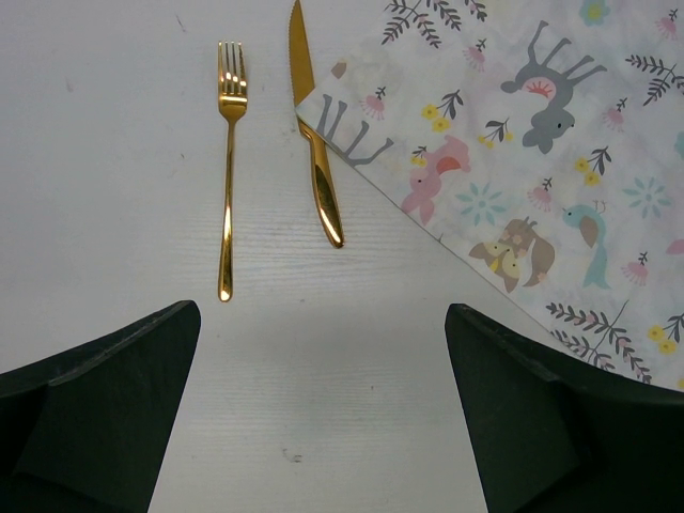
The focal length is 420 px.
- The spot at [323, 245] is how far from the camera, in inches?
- 13.7in from the camera.
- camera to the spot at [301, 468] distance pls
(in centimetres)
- That's 33.7cm.
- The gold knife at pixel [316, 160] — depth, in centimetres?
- It's 34.7cm away.
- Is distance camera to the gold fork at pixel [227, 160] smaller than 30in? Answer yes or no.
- yes
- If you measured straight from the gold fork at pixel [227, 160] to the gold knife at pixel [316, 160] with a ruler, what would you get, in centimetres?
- I get 7.4cm.
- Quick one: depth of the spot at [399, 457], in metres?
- The depth is 0.341m.
